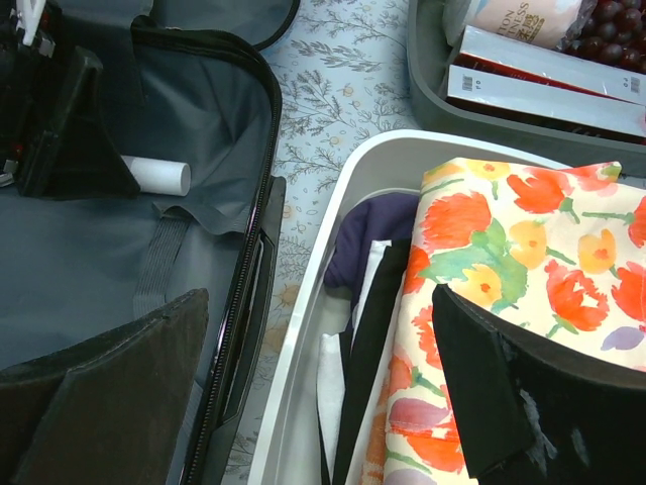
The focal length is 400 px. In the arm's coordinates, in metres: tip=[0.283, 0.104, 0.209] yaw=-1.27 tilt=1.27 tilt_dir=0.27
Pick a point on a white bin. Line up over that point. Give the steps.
White bin: at (391, 162)
Spot straight below the gripper: (306, 359)
Gap right in the image ≈ 0.069 m
Gap up in the image ≈ 0.157 m
Image right, in the arm's axes = (cos(yaw), sin(yaw)) = (cos(-1.27), sin(-1.27)) = (0.296, -0.955)
Image up, in the arm's axes = (-sin(yaw), cos(yaw)) = (0.955, 0.296)
Move = gap right * image right + gap up * image up = 0.069 * (0.296, -0.955) + 0.157 * (0.955, 0.296) = (0.170, -0.019) m
New position = tip + move = (0.283, 0.104) + (0.170, -0.019) = (0.453, 0.085) m
Distance to move = sqrt(0.170^2 + (-0.019)^2) = 0.171 m
Lined up before moving (within 0.02 m)? 0.171 >= 0.02, so no
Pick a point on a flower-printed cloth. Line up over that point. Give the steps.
Flower-printed cloth: at (541, 245)
Spot straight below the gripper: (306, 359)
Gap right in the image ≈ 0.139 m
Gap up in the image ≈ 0.053 m
Image right, in the arm's axes = (cos(yaw), sin(yaw)) = (cos(-1.27), sin(-1.27)) = (0.296, -0.955)
Image up, in the arm's axes = (-sin(yaw), cos(yaw)) = (0.955, 0.296)
Move = gap right * image right + gap up * image up = 0.139 * (0.296, -0.955) + 0.053 * (0.955, 0.296) = (0.092, -0.117) m
New position = tip + move = (0.283, 0.104) + (0.092, -0.117) = (0.375, -0.013) m
Distance to move = sqrt(0.092^2 + (-0.117)^2) = 0.149 m
Lined up before moving (within 0.02 m)? 0.149 >= 0.02, so no
